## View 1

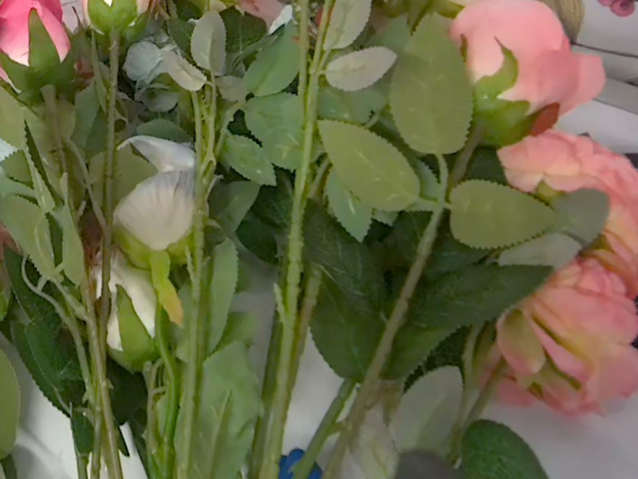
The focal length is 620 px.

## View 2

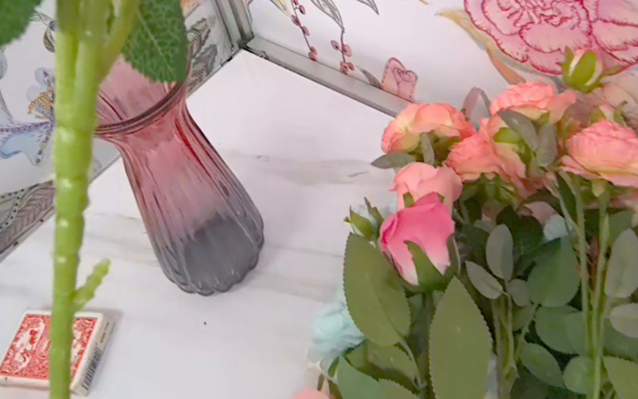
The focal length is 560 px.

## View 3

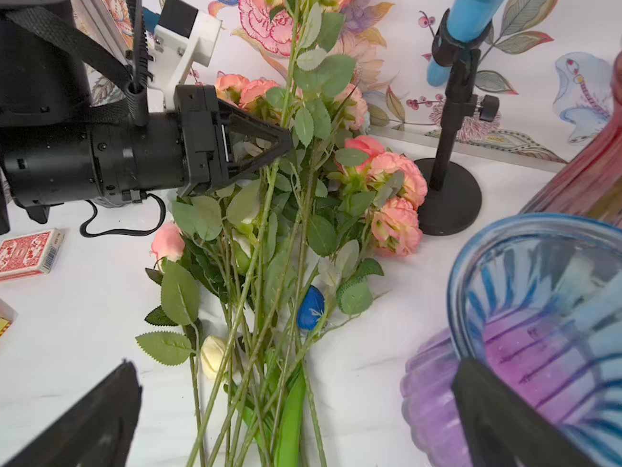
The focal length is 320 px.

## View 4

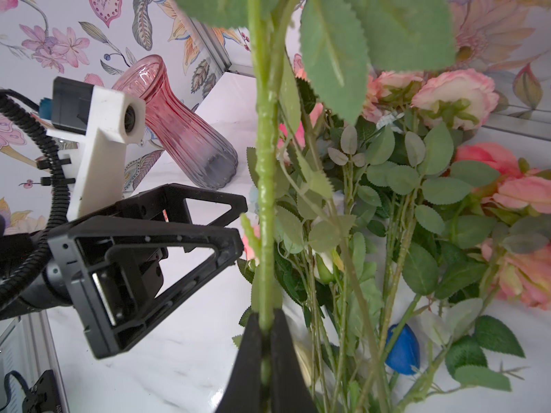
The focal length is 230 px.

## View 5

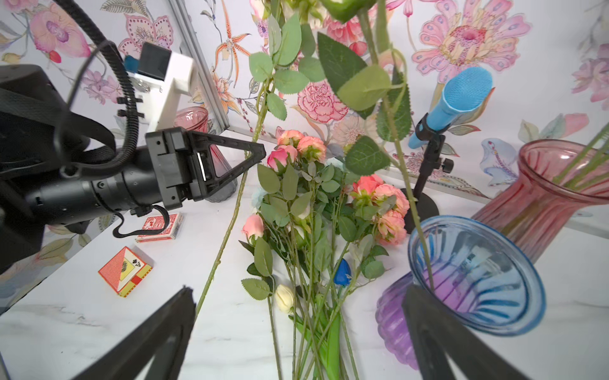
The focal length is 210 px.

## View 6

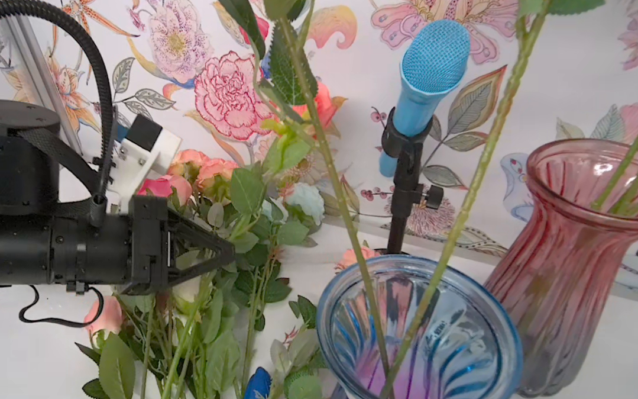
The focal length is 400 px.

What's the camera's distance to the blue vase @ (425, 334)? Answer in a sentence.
The blue vase @ (425, 334) has a depth from the camera of 26 cm.
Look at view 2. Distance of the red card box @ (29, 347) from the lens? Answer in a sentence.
The depth of the red card box @ (29, 347) is 52 cm.
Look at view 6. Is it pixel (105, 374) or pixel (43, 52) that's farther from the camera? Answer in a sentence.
Between pixel (105, 374) and pixel (43, 52), the one lying at greater depth is pixel (43, 52).
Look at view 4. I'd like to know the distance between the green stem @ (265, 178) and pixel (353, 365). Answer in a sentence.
Pixel (353, 365) lies at a distance from the green stem @ (265, 178) of about 26 cm.
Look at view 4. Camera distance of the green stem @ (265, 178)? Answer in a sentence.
From the lens, the green stem @ (265, 178) is about 7 cm away.
